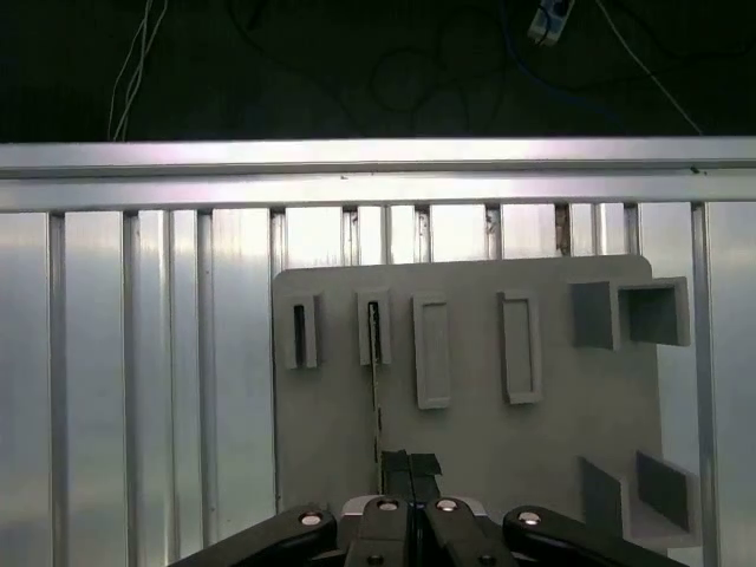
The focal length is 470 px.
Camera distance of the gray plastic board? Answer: 24.2 cm
